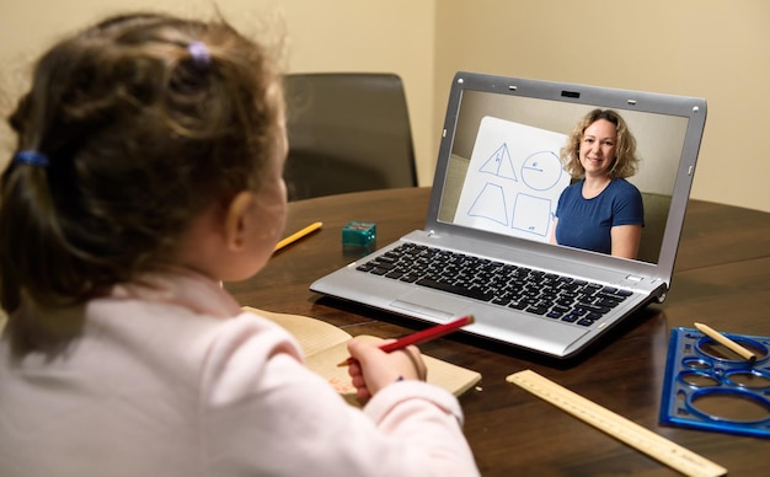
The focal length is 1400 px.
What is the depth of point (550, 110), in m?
1.45
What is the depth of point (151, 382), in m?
0.97
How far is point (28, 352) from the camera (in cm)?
101.5
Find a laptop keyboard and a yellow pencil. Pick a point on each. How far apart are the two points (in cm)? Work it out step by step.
Laptop keyboard: pixel (497, 283), depth ~ 138.5 cm
Yellow pencil: pixel (727, 342), depth ~ 127.6 cm
Offset in the image plane ~ 20.7 cm
Depth offset = 138.5 - 127.6 = 10.9 cm
Distance = sqrt(offset in the image plane**2 + depth offset**2) = sqrt(20.7**2 + 10.9**2) = 23.4 cm
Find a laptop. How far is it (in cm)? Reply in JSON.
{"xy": [520, 215], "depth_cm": 146.5}
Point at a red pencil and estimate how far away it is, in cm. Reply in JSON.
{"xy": [422, 336], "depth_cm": 115.4}
